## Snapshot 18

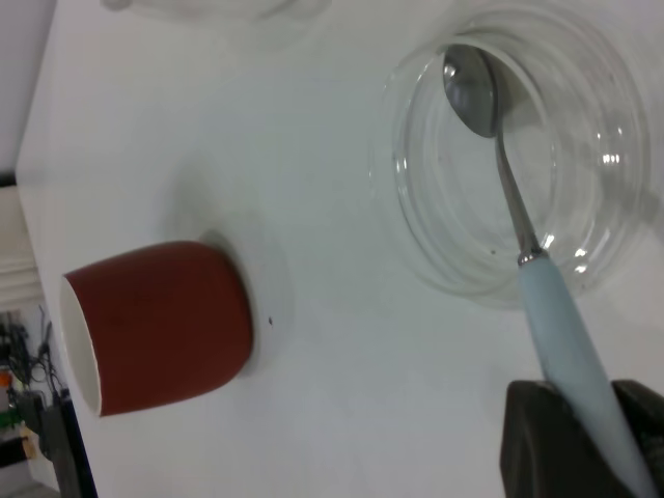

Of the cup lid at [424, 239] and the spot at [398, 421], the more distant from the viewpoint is the spot at [398, 421].
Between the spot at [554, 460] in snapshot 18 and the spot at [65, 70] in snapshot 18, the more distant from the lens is the spot at [65, 70] in snapshot 18.
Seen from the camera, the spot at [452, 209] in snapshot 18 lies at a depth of 8.5 inches.
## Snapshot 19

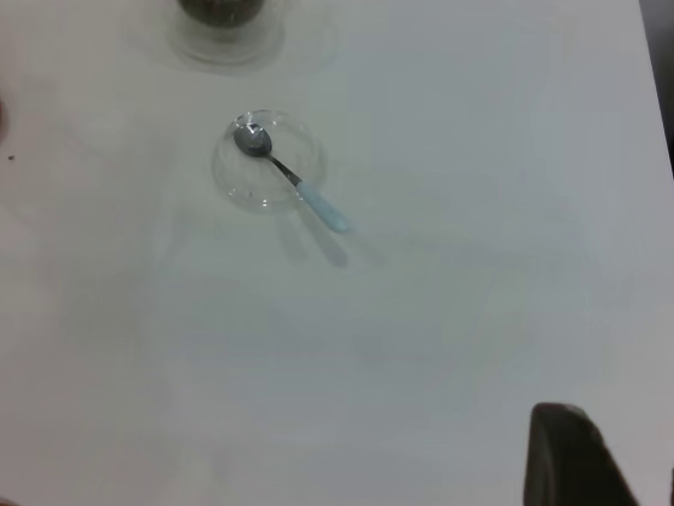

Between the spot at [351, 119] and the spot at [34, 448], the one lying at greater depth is the spot at [351, 119].
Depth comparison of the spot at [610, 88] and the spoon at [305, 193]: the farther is the spot at [610, 88].
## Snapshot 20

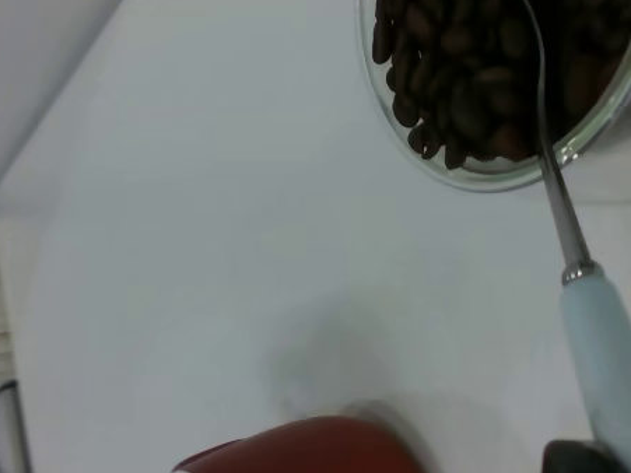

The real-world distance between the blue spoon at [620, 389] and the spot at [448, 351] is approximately 7.6 inches.
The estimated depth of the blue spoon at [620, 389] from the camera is 4.9 inches.
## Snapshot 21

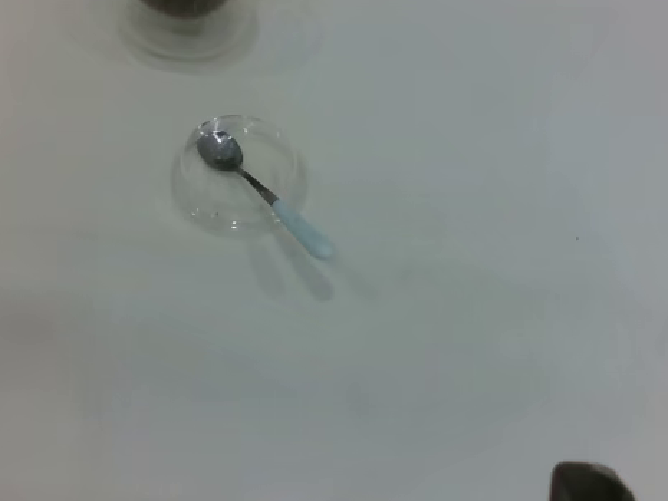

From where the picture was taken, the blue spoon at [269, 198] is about 22.2 inches away.
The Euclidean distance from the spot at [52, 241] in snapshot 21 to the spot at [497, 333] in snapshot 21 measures 10.9 inches.
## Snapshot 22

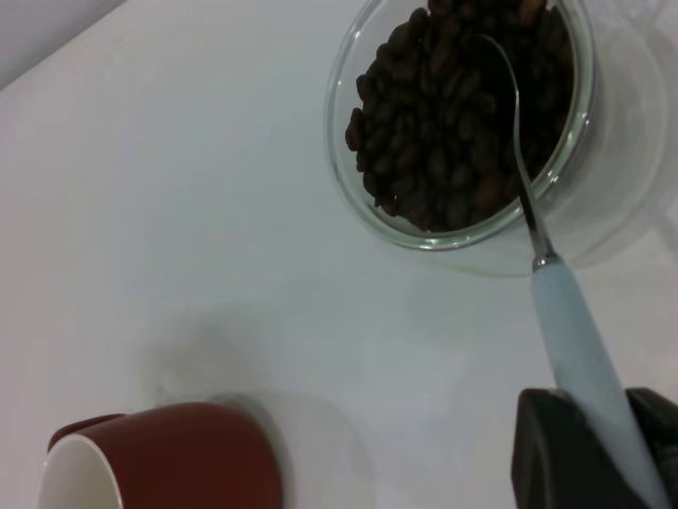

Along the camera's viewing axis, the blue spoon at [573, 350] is 4.9 inches out.
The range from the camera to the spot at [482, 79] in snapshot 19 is 24.9 inches.
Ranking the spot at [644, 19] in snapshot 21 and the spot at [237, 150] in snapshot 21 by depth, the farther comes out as the spot at [644, 19] in snapshot 21.
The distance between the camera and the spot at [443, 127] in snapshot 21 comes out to 24.1 inches.
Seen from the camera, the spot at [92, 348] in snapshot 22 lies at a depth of 17.7 inches.
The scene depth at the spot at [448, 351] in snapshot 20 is 12.4 inches.
